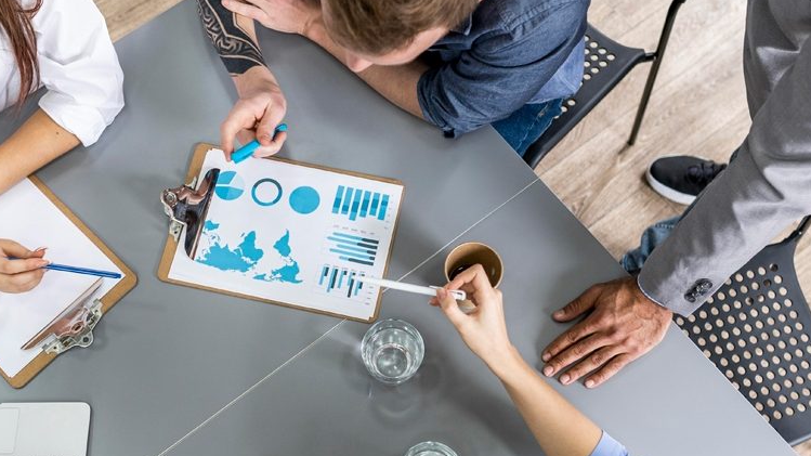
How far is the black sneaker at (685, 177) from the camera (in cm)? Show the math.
Opposite edges: (643, 178), (726, 164)
True size parallel to the image plane ≈ 22.8 cm
Apparent size = √((726 - 643)² + (178 - 164)²) = 84 px
Focal length ≈ 850 px
Depth = focal length × true size / apparent size = 850 × 22.8 / 84 = 230.7 cm
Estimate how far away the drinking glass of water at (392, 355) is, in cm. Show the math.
Opposite edges: (392, 318), (392, 385)
True size parallel to the image plane ≈ 10.7 cm
Apparent size = 385 - 318 = 67 px
Depth = focal length × true size / apparent size = 850 × 10.7 / 67 = 135.7 cm
